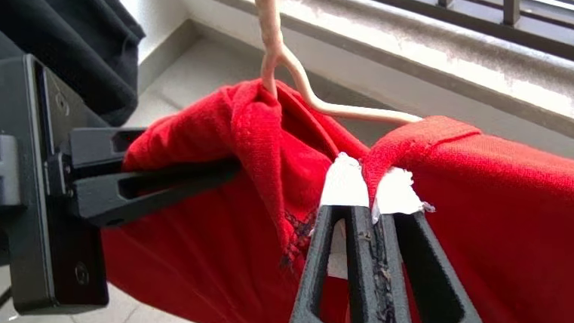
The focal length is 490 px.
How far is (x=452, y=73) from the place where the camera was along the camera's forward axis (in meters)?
0.859

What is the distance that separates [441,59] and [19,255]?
820mm

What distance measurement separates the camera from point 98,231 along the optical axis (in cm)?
24.2

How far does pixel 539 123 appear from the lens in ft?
2.552

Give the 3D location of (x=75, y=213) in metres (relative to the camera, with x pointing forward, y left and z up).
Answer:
(0.218, 0.091, -0.023)

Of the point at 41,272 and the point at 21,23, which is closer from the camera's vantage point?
the point at 41,272

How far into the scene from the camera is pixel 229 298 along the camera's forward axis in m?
0.232

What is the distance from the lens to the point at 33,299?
0.642ft

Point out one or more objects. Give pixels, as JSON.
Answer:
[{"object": "hanger", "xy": [270, 21]}]

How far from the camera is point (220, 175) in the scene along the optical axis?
8.76 inches

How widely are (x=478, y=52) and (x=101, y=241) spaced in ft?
2.595

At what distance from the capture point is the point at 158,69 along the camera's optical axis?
165.5 centimetres

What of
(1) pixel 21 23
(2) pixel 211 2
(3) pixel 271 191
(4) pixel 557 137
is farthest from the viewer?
(2) pixel 211 2

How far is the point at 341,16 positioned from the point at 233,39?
22.40 inches

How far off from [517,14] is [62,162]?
77.1 cm

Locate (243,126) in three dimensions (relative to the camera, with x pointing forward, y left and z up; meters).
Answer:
(0.168, 0.014, 0.012)

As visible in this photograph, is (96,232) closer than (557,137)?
Yes

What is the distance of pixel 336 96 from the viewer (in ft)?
4.226
